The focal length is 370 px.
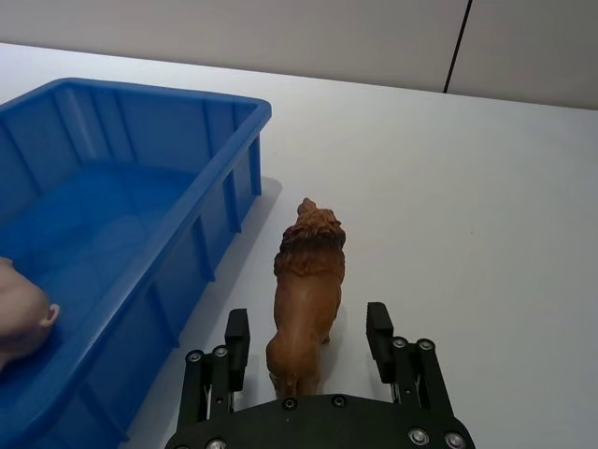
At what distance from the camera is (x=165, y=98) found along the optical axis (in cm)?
27.8

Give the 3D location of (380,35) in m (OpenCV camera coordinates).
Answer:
(0.107, -0.245, 0.471)

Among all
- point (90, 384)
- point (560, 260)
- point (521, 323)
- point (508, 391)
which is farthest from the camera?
point (560, 260)

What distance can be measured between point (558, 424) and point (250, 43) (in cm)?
52.5

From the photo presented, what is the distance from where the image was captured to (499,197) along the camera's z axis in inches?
12.36

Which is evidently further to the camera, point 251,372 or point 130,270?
point 251,372

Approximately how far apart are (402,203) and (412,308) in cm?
10.7

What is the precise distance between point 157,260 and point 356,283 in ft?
0.430

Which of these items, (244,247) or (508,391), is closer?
(508,391)

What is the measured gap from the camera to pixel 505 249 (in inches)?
10.45

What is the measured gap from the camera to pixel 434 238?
0.895ft

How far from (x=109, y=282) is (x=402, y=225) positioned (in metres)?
0.209

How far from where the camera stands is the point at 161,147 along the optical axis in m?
0.309

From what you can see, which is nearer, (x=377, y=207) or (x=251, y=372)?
(x=251, y=372)

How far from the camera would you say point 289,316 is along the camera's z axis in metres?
0.153

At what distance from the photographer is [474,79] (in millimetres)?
478

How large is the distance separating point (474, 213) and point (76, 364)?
28.5 cm

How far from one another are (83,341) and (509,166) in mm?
373

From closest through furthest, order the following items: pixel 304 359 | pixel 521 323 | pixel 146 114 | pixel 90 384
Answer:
pixel 90 384 < pixel 304 359 < pixel 521 323 < pixel 146 114

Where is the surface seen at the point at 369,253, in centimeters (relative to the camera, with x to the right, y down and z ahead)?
(5.1, 2.0, 26.0)

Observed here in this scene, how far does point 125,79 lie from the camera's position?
1.606 feet

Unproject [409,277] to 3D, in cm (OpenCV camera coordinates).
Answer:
(7.4, 3.5, 24.3)

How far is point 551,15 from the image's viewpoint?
1.368ft
